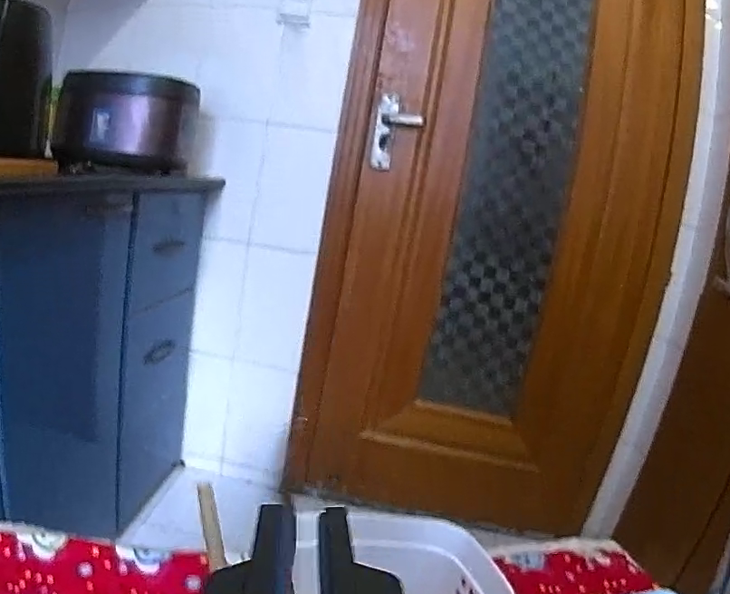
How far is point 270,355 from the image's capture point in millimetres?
1403

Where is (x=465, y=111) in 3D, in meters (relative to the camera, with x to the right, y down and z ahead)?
(0.241, -0.441, 1.268)

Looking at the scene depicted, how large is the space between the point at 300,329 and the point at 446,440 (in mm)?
474

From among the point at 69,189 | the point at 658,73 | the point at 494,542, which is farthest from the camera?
the point at 494,542

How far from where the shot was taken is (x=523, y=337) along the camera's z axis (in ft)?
4.469

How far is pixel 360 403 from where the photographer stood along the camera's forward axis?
4.607 ft

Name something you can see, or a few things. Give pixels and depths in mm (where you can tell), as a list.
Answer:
- wooden stick [213,527]
- wooden door [501,191]: 1301 mm

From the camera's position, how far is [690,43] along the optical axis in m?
1.182

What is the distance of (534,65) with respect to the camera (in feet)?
4.073

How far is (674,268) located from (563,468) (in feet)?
1.986

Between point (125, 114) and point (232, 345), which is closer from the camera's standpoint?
point (125, 114)

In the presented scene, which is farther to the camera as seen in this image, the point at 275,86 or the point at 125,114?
the point at 275,86

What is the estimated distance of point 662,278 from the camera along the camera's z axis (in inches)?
51.04

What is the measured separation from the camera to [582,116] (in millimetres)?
1251

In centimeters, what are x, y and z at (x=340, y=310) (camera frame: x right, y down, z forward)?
(-6.0, 3.3, 136.5)

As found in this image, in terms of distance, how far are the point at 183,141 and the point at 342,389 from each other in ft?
2.345

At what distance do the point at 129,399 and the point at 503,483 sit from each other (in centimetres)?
97.5

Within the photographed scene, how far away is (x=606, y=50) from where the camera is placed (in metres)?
1.214
